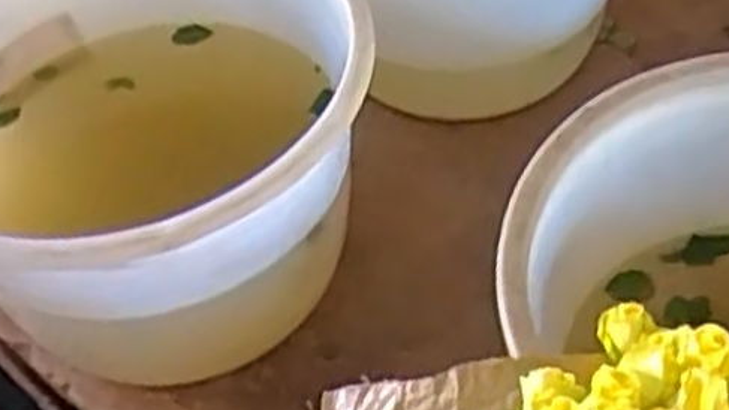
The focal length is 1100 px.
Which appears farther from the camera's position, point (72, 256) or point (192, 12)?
point (192, 12)

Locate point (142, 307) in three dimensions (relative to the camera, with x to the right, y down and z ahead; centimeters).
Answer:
(-22.6, 10.4, 115.6)

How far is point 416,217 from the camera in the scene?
1.494m

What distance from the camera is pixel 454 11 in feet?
4.550

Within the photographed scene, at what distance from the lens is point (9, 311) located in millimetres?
1463

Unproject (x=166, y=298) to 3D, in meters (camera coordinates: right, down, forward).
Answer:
(-0.200, 0.094, 1.146)

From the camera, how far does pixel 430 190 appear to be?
153.9 cm

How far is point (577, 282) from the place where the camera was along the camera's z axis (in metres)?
1.276

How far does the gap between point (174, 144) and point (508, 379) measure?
0.852 meters

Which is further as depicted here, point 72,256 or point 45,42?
point 45,42

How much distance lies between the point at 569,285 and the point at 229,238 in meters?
0.415

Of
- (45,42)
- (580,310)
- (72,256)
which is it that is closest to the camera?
(72,256)

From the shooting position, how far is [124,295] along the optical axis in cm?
113.6

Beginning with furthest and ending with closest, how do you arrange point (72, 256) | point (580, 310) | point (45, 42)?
1. point (45, 42)
2. point (580, 310)
3. point (72, 256)

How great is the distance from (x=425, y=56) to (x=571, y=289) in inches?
18.41

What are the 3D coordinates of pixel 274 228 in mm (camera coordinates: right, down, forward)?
(-93, 24, 1163)

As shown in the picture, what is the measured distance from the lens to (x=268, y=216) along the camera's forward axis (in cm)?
112.7

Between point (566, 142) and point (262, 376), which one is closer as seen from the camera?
point (566, 142)

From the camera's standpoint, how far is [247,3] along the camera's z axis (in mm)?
1446

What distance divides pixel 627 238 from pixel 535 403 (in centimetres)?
60.9

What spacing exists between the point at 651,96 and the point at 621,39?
633mm

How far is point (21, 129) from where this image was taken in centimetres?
145.9

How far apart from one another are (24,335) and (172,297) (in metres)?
0.382
